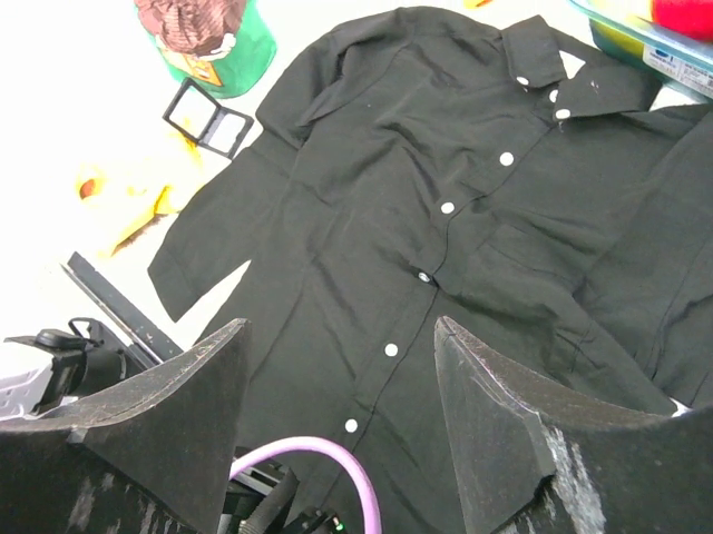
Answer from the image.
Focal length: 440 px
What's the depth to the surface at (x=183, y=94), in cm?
59.3 centimetres.

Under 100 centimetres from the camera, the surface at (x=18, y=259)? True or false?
True.

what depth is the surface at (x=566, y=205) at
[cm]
Close to 39.6 centimetres.

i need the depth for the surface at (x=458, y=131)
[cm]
I'd say 46.0 centimetres.

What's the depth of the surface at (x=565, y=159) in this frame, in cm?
41.1 centimetres or so.

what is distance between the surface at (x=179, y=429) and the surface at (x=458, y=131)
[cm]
They're about 43.5 centimetres apart.

